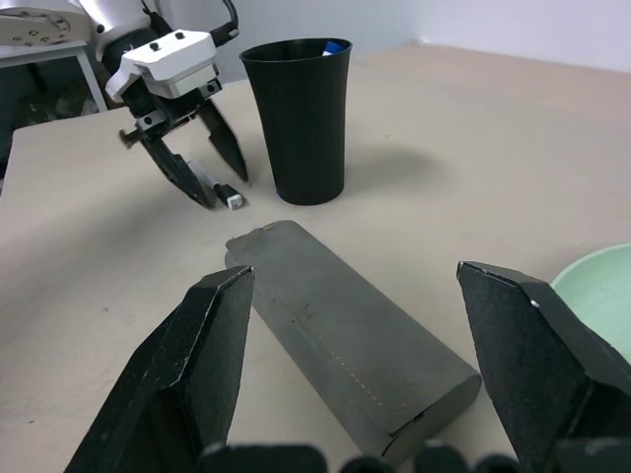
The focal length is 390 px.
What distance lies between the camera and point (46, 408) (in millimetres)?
184

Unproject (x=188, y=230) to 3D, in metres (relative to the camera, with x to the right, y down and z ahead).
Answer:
(-0.093, -0.005, 0.296)

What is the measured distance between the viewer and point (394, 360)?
154 millimetres

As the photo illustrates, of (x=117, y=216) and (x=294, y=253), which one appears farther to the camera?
(x=117, y=216)

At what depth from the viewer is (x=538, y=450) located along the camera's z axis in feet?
0.222

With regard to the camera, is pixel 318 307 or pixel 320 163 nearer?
pixel 318 307

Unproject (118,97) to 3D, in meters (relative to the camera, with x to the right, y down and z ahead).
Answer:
(-0.142, -0.103, 0.284)

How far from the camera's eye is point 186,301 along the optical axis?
76 mm

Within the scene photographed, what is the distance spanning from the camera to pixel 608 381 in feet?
0.189

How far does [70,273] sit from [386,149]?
11.55 inches

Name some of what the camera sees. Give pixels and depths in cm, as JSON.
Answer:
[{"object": "closed grey case", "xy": [344, 340], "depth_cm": 16.5}]

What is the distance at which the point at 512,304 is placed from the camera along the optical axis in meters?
0.076

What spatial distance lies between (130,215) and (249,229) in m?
0.109

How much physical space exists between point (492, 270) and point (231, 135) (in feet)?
0.957

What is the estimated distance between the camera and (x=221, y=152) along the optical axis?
13.64 inches

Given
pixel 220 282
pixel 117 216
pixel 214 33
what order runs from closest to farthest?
pixel 220 282
pixel 214 33
pixel 117 216

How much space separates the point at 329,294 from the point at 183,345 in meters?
0.128

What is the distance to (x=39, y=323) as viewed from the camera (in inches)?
9.07
